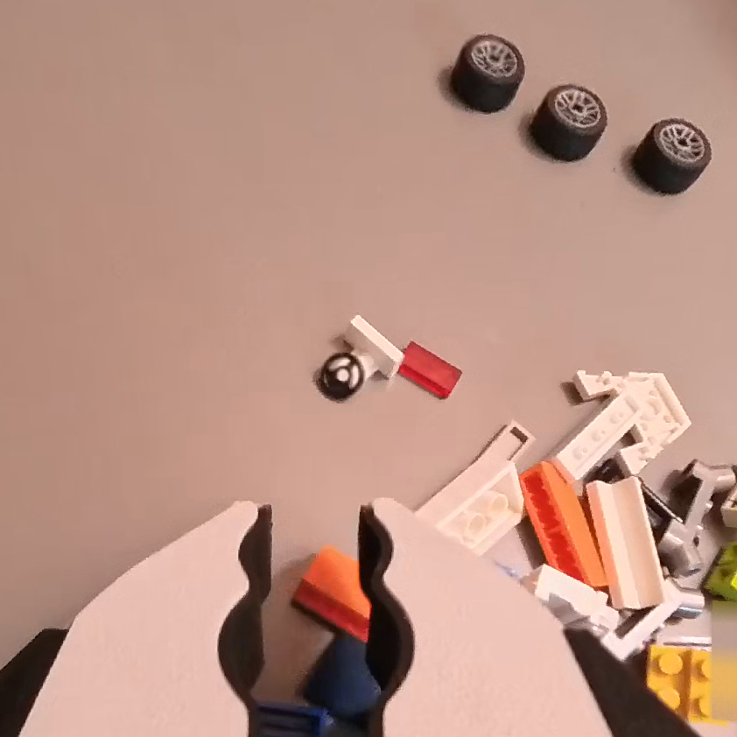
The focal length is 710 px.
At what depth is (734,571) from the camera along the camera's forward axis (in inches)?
6.71

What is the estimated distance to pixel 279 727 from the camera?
0.436ft

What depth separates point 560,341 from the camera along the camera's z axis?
20.9cm

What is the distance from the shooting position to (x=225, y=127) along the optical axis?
224 mm

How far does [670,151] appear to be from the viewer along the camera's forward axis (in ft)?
0.799

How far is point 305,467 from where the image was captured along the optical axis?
170mm

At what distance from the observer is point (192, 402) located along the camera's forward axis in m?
0.173

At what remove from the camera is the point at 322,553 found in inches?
5.99

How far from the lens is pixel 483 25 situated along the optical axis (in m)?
0.273
